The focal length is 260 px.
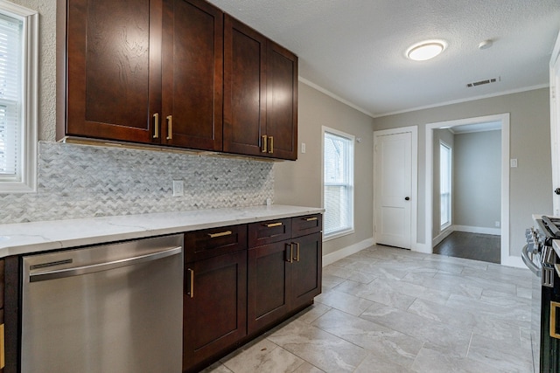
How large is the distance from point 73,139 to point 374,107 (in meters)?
4.39

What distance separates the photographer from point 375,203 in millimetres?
5086

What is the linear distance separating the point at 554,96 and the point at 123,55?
3565 millimetres

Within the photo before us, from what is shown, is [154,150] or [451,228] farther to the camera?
[451,228]

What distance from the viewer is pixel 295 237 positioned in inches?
87.7

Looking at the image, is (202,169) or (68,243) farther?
(202,169)

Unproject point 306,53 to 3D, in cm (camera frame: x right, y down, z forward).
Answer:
(28, -140, 271)

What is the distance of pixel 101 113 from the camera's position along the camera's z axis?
1435 mm

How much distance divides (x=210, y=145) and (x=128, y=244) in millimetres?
931

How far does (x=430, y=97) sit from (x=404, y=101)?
1.19 feet

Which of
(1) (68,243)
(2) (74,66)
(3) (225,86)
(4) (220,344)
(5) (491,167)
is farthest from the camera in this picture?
(5) (491,167)

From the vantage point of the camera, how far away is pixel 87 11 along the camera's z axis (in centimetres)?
138

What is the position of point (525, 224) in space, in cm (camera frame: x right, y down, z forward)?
(346, 54, 364)

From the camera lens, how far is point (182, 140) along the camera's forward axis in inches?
69.8

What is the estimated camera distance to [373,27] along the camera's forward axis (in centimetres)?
223

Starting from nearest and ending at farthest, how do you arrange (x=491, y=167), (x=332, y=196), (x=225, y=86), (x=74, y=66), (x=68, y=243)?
(x=68, y=243) < (x=74, y=66) < (x=225, y=86) < (x=332, y=196) < (x=491, y=167)

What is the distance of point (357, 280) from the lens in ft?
10.4

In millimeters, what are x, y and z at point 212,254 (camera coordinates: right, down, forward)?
(-422, 425, 1606)

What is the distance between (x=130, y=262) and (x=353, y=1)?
2.26 metres

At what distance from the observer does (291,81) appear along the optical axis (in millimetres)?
2680

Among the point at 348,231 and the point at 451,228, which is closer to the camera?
the point at 348,231

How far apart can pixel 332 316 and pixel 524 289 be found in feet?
7.76

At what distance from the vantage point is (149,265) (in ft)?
4.36
